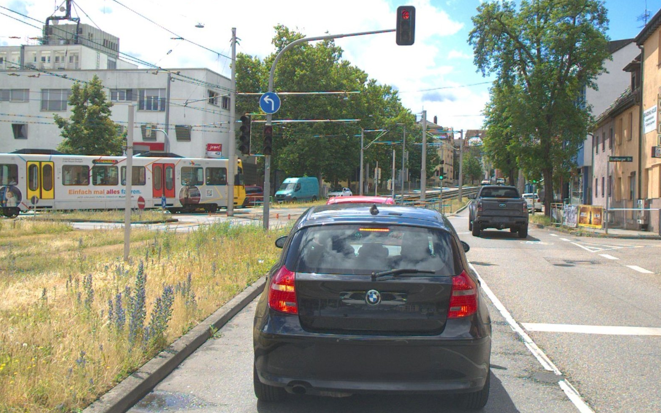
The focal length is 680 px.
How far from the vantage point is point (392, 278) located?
176 inches

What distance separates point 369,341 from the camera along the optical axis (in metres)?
4.26

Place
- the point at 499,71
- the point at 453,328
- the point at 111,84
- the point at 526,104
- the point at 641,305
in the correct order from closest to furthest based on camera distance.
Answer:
the point at 453,328 → the point at 641,305 → the point at 526,104 → the point at 499,71 → the point at 111,84

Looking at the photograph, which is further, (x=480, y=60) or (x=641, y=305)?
(x=480, y=60)

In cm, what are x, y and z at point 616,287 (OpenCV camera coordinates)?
(489, 132, 1158)

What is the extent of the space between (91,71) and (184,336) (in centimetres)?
7025

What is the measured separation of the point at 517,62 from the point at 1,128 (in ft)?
189

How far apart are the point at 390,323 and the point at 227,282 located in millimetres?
5991

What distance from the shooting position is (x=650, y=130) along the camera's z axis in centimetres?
2966

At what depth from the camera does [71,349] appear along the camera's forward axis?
5.82m

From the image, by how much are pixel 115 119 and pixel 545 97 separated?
48.4 metres

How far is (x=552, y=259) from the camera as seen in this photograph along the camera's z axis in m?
16.5

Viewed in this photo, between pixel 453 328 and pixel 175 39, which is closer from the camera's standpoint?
pixel 453 328

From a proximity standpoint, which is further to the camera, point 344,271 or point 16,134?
point 16,134

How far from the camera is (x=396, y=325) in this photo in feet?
14.1

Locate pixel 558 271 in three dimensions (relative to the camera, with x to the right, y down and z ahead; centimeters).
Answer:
(474, 128, 1410)

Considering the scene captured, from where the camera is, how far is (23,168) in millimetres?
40583

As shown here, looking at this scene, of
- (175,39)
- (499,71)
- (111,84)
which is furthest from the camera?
(111,84)

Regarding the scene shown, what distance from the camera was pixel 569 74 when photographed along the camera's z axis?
35.0 m

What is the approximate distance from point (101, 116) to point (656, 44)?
162ft

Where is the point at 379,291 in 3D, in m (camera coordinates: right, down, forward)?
(0.31, 0.52, 4.38)

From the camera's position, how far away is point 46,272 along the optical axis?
1120 centimetres

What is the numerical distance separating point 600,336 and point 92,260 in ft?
32.3
